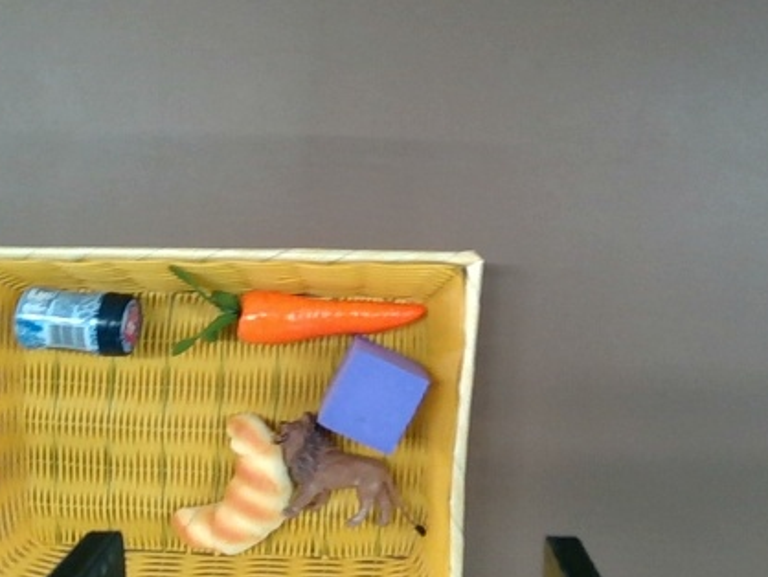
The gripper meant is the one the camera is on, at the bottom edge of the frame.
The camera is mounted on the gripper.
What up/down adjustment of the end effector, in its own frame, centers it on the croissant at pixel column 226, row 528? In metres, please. It's 0.167 m down.
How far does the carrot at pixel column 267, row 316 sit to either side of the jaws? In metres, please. Probably 0.076 m to the left.
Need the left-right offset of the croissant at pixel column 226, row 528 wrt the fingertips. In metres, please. It comes to 0.111 m to the left.
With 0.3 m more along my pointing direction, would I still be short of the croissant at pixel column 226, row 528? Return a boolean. True
